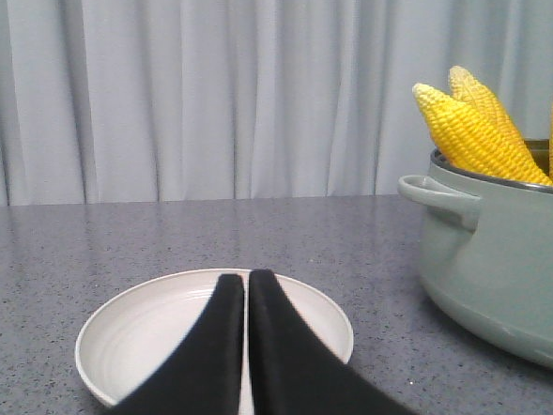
Operator: Which side, left or right, should the arm veer to avoid clipping the grey-green pot at <486, 252>?
Robot: left
Operator: If the photo were flipped vertically, which side would the white plate at <128, 337> be on, right or left?
Robot: left
Operator: Which half of the frame is the worse place to drop a tool that must not touch the grey-green pot at <486, 252>, left or right?
Robot: right
